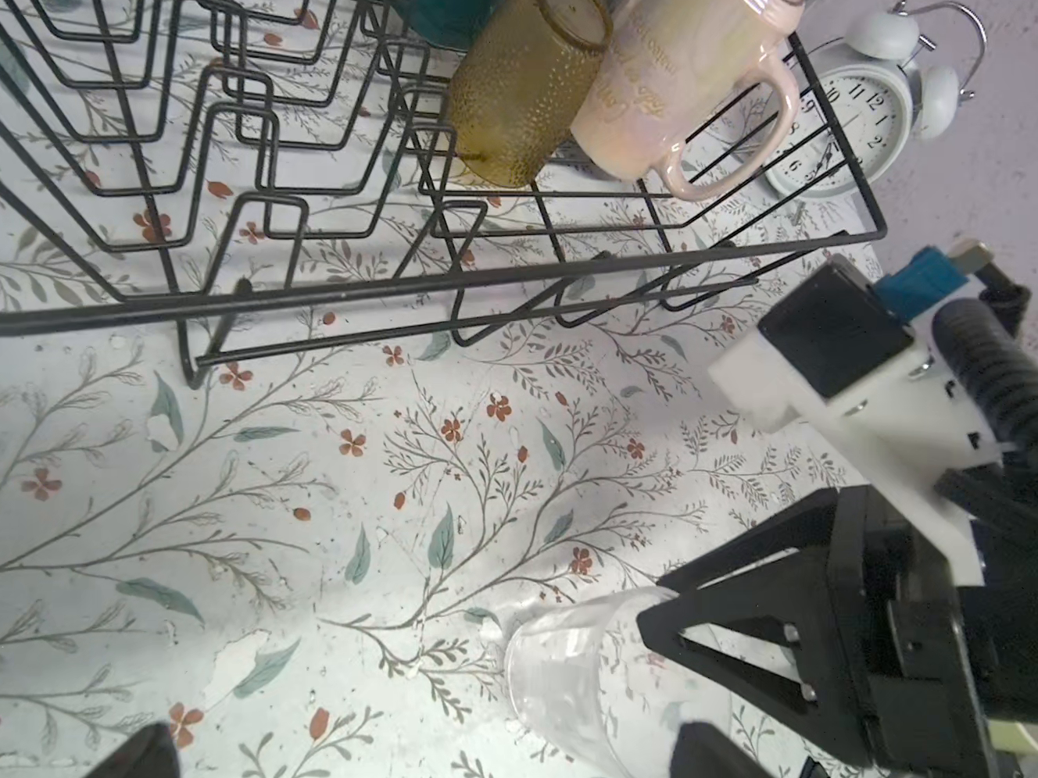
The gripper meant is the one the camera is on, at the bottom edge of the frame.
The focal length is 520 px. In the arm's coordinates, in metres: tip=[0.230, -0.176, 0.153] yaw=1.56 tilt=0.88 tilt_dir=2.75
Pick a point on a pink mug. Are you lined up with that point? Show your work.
Pink mug: at (692, 40)
Where the gripper would land if lowered straight down: (301, 690)
Gap right in the picture ≈ 0.165 m
Gap up in the picture ≈ 0.308 m
Picture right, in the arm's axes = (cos(yaw), sin(yaw)) = (cos(1.56), sin(1.56)) = (0.011, 1.000)
Picture up, in the arm's axes = (-sin(yaw), cos(yaw)) = (-1.000, 0.011)
Move = gap right * picture right + gap up * picture up = 0.165 * (0.011, 1.000) + 0.308 * (-1.000, 0.011) = (-0.306, 0.168) m
Target = tip + move = (0.230, -0.176) + (-0.306, 0.168) = (-0.076, -0.008) m
Length of the move = sqrt((-0.306)^2 + 0.168^2) = 0.349 m
Lined up (within 0.02 m)? 0.349 >= 0.02, so no
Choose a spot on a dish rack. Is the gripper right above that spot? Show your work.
Dish rack: at (187, 157)
Where the gripper would land if lowered straight down: (301, 690)
Gap right in the picture ≈ -0.074 m
Gap up in the picture ≈ 0.228 m
Picture right, in the arm's axes = (cos(yaw), sin(yaw)) = (cos(1.56), sin(1.56)) = (0.011, 1.000)
Picture up, in the arm's axes = (-sin(yaw), cos(yaw)) = (-1.000, 0.011)
Move = gap right * picture right + gap up * picture up = -0.074 * (0.011, 1.000) + 0.228 * (-1.000, 0.011) = (-0.229, -0.071) m
Target = tip + move = (0.230, -0.176) + (-0.229, -0.071) = (0.001, -0.247) m
Length of the move = sqrt((-0.229)^2 + (-0.071)^2) = 0.240 m
Lined up (within 0.02 m)? 0.240 >= 0.02, so no
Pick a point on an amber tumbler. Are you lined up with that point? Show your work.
Amber tumbler: at (526, 76)
Where the gripper would land if lowered straight down: (301, 690)
Gap right in the picture ≈ 0.077 m
Gap up in the picture ≈ 0.274 m
Picture right, in the arm's axes = (cos(yaw), sin(yaw)) = (cos(1.56), sin(1.56)) = (0.011, 1.000)
Picture up, in the arm's axes = (-sin(yaw), cos(yaw)) = (-1.000, 0.011)
Move = gap right * picture right + gap up * picture up = 0.077 * (0.011, 1.000) + 0.274 * (-1.000, 0.011) = (-0.273, 0.080) m
Target = tip + move = (0.230, -0.176) + (-0.273, 0.080) = (-0.043, -0.096) m
Length of the move = sqrt((-0.273)^2 + 0.080^2) = 0.284 m
Lined up (within 0.02 m)? 0.284 >= 0.02, so no
